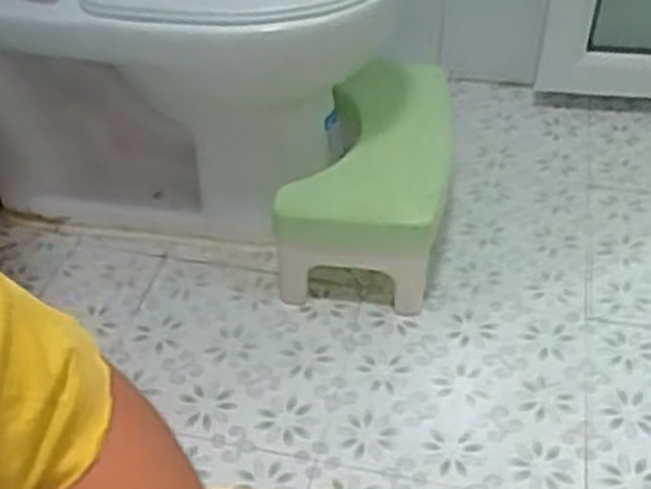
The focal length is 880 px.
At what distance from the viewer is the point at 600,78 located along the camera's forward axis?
5.108ft

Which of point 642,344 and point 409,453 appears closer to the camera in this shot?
point 409,453

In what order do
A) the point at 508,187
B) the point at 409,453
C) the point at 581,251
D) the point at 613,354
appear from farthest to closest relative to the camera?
1. the point at 508,187
2. the point at 581,251
3. the point at 613,354
4. the point at 409,453

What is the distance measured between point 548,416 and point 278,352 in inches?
14.10

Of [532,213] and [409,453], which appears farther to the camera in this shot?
[532,213]

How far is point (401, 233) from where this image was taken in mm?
1138

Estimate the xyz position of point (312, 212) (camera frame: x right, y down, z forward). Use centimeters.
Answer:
(-1.7, -4.2, 115.9)

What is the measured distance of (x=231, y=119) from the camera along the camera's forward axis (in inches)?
47.86

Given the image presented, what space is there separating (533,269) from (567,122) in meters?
0.411

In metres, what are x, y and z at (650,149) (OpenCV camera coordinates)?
(0.550, -0.161, 1.525)

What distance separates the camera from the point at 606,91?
5.145ft

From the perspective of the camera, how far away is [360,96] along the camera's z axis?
135.0 centimetres

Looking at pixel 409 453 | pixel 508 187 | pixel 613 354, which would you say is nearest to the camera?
pixel 409 453

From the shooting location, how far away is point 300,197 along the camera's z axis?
3.929 feet

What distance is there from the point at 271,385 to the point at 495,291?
0.351m

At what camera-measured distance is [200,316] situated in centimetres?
130.2

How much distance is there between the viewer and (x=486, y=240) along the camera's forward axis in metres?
1.347

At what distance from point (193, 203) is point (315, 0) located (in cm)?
51.1

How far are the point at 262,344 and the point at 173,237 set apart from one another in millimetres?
290

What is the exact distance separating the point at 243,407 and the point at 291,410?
6.3 cm

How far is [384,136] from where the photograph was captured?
1242 millimetres

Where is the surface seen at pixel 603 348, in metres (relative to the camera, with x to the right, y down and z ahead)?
(0.365, 0.136, 1.179)
